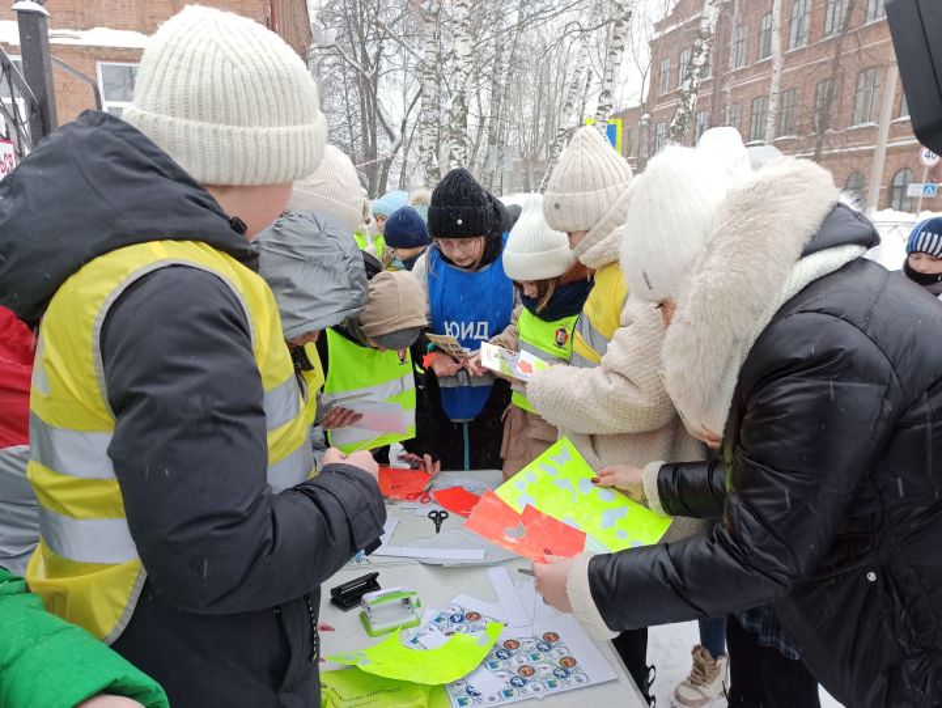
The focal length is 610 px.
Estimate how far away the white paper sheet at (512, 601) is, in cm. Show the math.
Edge pixels: (494, 567), (522, 627)
True span ≈ 17.3 cm
Span in pixels = sqrt((522 - 494)^2 + (627 - 567)^2) = 66 px
Distance = focal length * true span / span in pixels = 610 * 17.3 / 66 = 159.9 cm
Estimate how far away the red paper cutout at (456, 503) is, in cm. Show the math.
Edge pixels: (433, 491), (472, 509)
True span ≈ 15.2 cm
Span in pixels = sqrt((472 - 433)^2 + (509 - 491)^2) = 43 px
Distance = focal length * true span / span in pixels = 610 * 15.2 / 43 = 215.6 cm
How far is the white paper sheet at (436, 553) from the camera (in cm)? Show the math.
Edge pixels: (374, 552), (485, 555)
True span ≈ 32.2 cm
Span in pixels = sqrt((485 - 374)^2 + (555 - 552)^2) = 111 px
Distance = focal length * true span / span in pixels = 610 * 32.2 / 111 = 177.0 cm
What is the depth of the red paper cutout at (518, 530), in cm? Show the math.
Edge pixels: (478, 499), (583, 551)
True span ≈ 27.8 cm
Span in pixels = sqrt((583 - 478)^2 + (551 - 499)^2) = 117 px
Distance = focal length * true span / span in pixels = 610 * 27.8 / 117 = 144.9 cm
